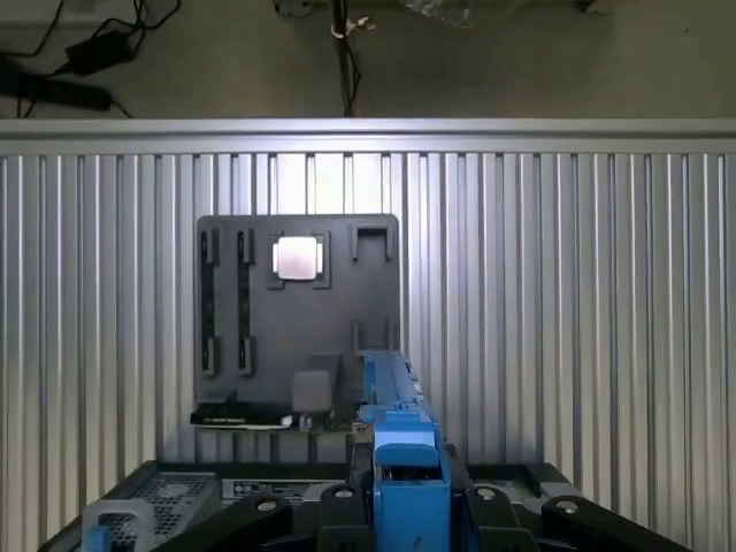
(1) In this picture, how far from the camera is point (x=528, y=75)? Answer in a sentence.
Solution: It's roughly 131.6 cm from the lens.
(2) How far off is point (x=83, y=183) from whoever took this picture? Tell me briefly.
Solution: Somewhere near 47.0 cm.
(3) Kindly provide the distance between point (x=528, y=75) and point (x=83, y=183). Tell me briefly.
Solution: Looks like 124.9 cm.
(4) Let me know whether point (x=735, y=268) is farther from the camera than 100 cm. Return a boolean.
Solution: false
